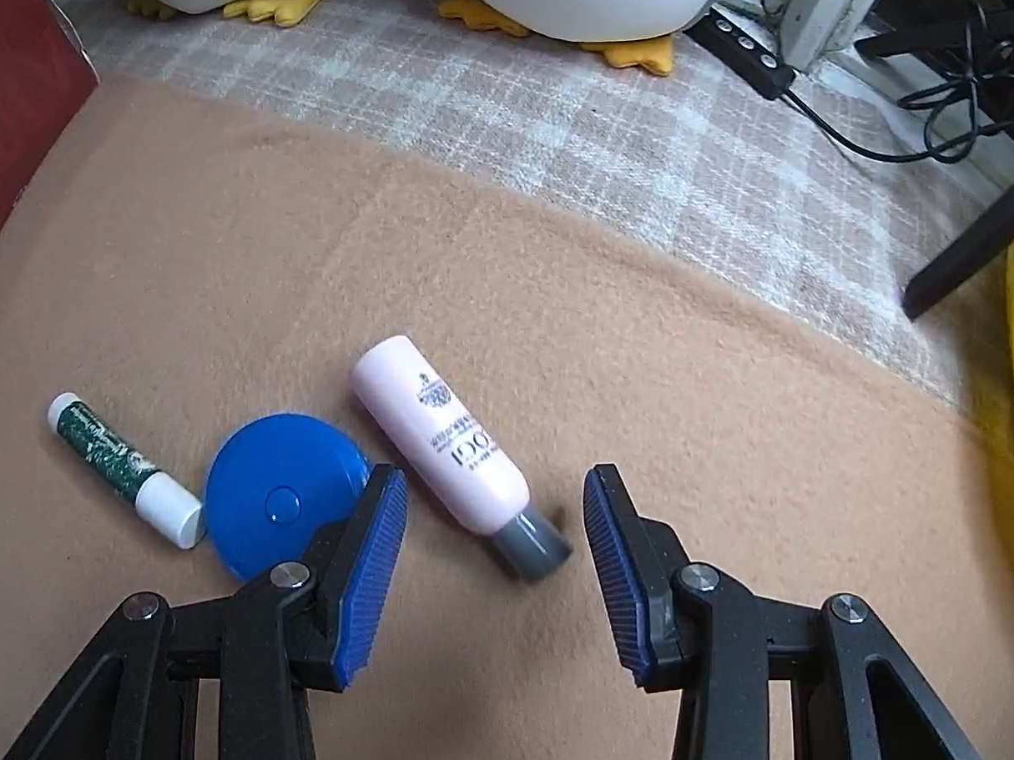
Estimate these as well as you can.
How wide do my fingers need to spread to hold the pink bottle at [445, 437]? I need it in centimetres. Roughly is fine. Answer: Probably around 2 centimetres.
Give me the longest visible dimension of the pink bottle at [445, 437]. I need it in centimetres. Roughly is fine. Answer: 7 centimetres.
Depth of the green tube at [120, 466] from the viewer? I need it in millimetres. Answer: The camera is 121 millimetres from the green tube at [120, 466].
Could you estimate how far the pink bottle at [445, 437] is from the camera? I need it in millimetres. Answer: Looks like 123 millimetres.
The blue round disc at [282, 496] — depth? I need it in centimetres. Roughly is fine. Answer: Roughly 12 centimetres from the viewpoint.
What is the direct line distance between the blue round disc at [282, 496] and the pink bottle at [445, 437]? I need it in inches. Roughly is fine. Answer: Just about 2 inches.
